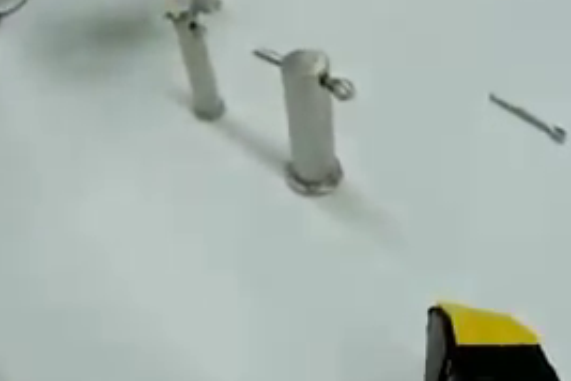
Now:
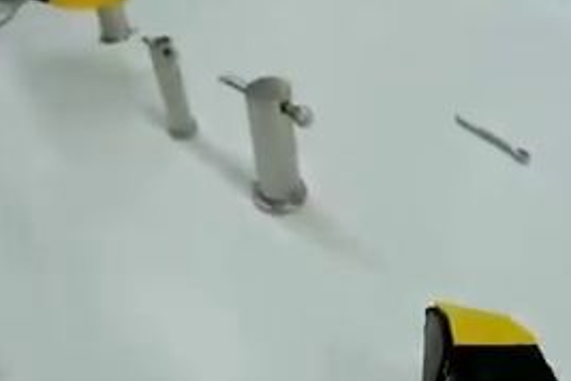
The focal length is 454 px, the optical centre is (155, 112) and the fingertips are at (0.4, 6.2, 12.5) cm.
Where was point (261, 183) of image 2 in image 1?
[296, 163]
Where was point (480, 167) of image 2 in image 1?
[515, 146]
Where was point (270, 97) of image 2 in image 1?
[305, 71]
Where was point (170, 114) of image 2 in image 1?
[195, 93]
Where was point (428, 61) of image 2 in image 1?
[458, 38]
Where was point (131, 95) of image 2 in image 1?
[155, 73]
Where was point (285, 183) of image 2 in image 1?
[321, 163]
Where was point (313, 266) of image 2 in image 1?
[350, 250]
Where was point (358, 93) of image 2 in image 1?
[389, 70]
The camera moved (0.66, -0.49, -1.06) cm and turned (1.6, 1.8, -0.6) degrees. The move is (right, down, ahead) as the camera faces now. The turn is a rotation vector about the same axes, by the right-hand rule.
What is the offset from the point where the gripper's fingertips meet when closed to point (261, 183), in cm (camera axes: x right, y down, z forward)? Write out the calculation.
Match in image 1: (296, 163)
Lens distortion: too large to triangulate
Estimated depth ≈ 20.7 cm
Right of the camera ≈ 5.0 cm
Down from the camera ≈ 3.3 cm
From the fingertips = (right, down, depth) − fingertips = (5.0, 3.3, 20.7) − (0.4, 6.2, 12.5) = (4.6, -2.9, 8.2) cm
If I closed now, would that point be between the fingertips? no
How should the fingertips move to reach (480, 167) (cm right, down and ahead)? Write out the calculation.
Match in image 1: (515, 146)
Lens distortion: too large to triangulate
Estimated depth ≈ 18.8 cm
Right of the camera ≈ 16.6 cm
Down from the camera ≈ 2.8 cm
From the fingertips = (right, down, depth) − fingertips = (16.6, 2.8, 18.8) − (0.4, 6.2, 12.5) = (16.2, -3.4, 6.3) cm
If I closed now, would that point be between the fingertips? no
